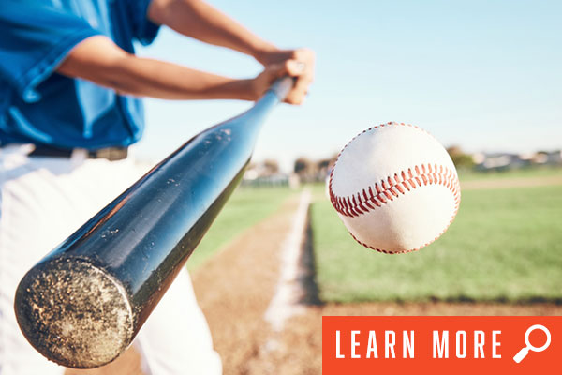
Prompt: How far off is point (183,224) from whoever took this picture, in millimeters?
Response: Roughly 517 mm

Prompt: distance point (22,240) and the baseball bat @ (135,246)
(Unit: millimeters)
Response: Roughly 305 mm

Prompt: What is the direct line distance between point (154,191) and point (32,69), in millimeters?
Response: Roughly 304 mm

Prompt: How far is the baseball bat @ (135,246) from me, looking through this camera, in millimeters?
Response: Roughly 481 mm

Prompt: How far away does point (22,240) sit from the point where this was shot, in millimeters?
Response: Roughly 704 mm

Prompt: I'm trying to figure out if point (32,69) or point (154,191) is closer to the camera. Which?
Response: Point (154,191)

